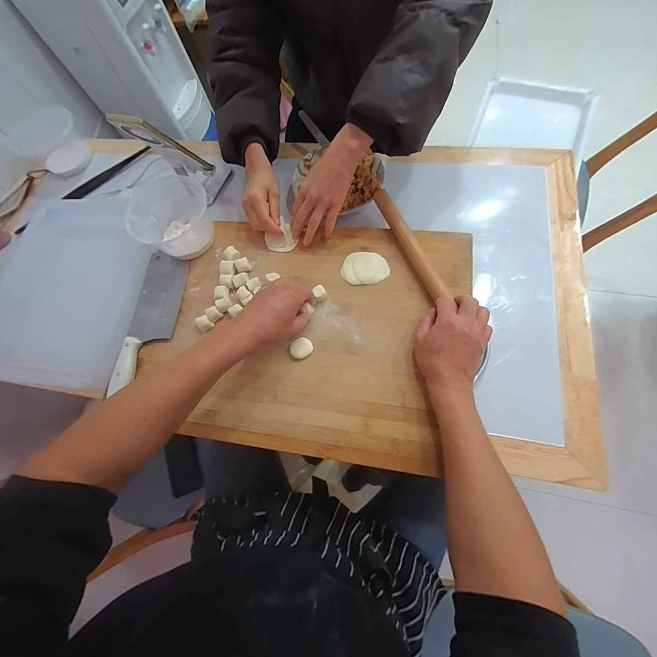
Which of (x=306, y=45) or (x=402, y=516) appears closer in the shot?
(x=402, y=516)

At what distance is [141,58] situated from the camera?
945mm

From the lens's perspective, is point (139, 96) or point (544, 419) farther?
point (139, 96)

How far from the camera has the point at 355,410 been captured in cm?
43.7

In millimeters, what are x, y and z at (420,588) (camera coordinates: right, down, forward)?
(151, 426, 495)

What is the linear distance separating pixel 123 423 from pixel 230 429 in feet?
0.55

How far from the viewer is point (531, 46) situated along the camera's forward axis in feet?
5.86

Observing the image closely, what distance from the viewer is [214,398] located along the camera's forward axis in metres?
0.47

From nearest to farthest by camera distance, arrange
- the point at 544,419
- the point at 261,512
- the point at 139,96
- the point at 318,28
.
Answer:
the point at 544,419 → the point at 261,512 → the point at 318,28 → the point at 139,96

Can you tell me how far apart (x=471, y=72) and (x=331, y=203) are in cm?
197.0

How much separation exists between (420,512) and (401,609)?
0.14 metres

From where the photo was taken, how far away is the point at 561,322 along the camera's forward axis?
0.47 m

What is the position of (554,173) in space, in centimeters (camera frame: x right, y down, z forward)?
(41.9, -28.6, 56.1)

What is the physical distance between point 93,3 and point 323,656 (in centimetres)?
144.3

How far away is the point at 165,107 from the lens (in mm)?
1057

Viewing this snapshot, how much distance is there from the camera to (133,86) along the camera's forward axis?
1005 mm

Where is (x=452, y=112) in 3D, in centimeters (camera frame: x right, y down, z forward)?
(70.4, -122.4, 172.3)

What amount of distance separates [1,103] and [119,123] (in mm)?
802

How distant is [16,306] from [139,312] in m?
0.22

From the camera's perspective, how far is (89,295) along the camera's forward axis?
1.735 ft

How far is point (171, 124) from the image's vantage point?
3.616 ft

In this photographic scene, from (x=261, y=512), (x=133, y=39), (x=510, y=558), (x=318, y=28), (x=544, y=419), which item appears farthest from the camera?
(x=133, y=39)

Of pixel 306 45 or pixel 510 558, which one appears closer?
pixel 510 558
